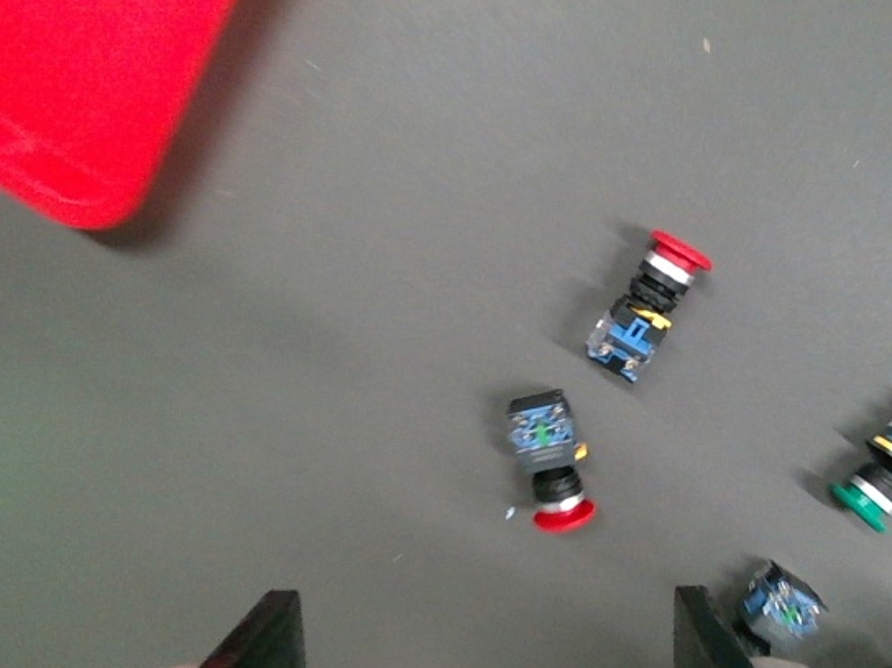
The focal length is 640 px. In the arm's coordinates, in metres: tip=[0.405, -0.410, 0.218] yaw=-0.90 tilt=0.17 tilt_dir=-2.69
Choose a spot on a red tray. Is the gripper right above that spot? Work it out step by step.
Red tray: pixel (101, 63)
Where the gripper would land: (524, 409)
Offset right in the picture: about -0.224 m
Offset up in the picture: about 0.192 m
Picture right, in the arm's axes = (cos(yaw), sin(yaw)) = (cos(-0.90), sin(-0.90)) = (0.622, -0.783)
Picture up, in the arm's axes = (-sin(yaw), cos(yaw)) = (0.783, 0.622)
Move = offset right * picture right + offset up * picture up = -0.224 * (0.622, -0.783) + 0.192 * (0.783, 0.622) = (0.011, 0.295) m
Goal = tip + move = (0.405, -0.410) + (0.011, 0.295) = (0.416, -0.115) m
Distance to move = sqrt(0.011^2 + 0.295^2) = 0.295 m
Lined up (within 0.02 m)? 0.295 >= 0.02, so no
